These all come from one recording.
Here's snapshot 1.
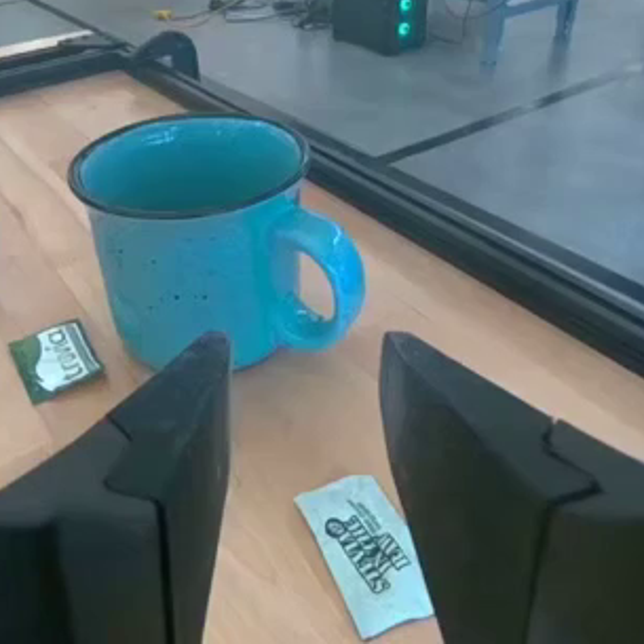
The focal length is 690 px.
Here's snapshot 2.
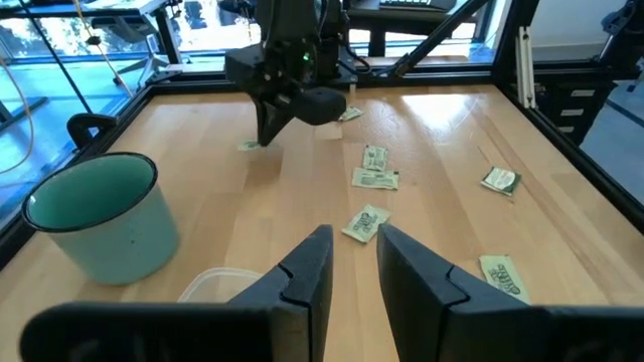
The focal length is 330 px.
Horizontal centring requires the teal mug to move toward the right.
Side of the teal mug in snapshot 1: left.
